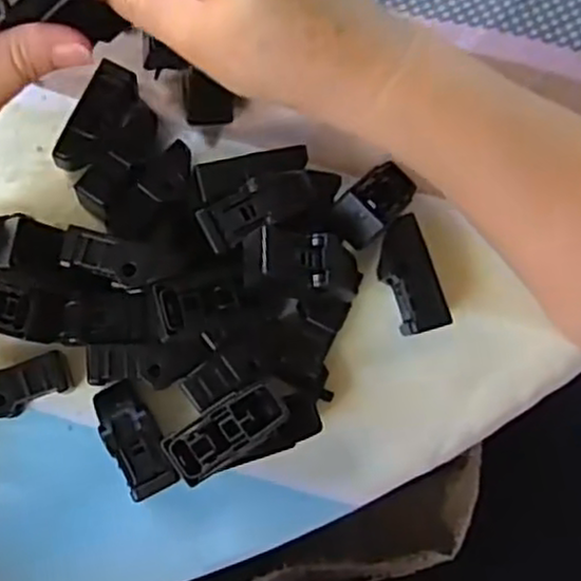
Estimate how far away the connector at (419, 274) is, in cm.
32.1
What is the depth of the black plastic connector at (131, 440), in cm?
31.8
